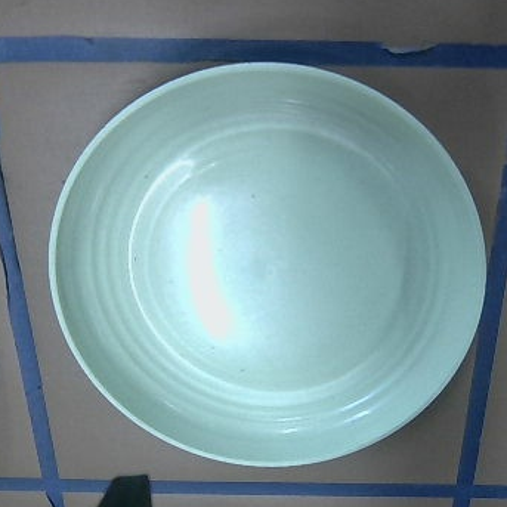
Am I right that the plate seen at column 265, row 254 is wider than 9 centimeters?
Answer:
Yes
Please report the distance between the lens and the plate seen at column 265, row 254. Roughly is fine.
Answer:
32 centimeters
